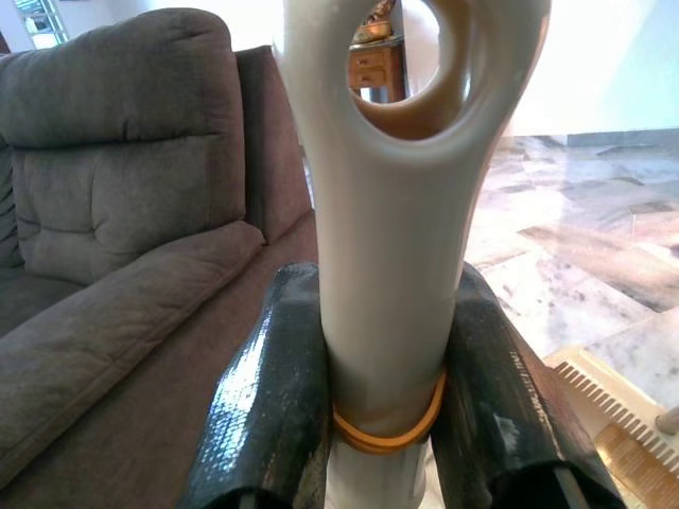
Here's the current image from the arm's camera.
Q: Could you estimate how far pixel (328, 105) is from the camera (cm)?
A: 7.2 centimetres.
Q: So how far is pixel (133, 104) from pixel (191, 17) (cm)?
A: 19.6 centimetres.
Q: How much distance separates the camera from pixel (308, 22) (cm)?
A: 6.5 centimetres.
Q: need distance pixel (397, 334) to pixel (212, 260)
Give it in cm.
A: 78.9 centimetres.
